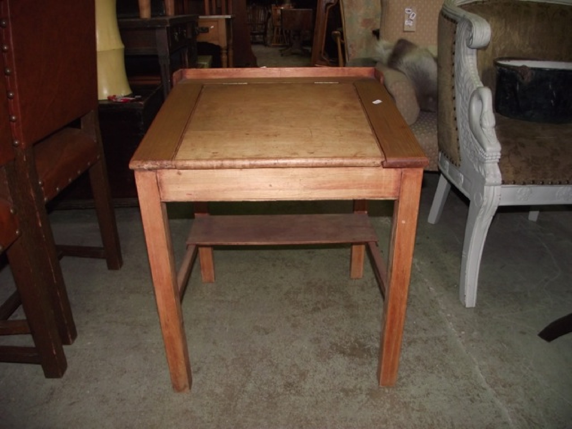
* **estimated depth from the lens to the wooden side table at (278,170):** 128cm.
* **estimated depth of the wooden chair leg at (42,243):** 152cm.
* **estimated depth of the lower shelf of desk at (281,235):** 161cm.
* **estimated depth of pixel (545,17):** 199cm.
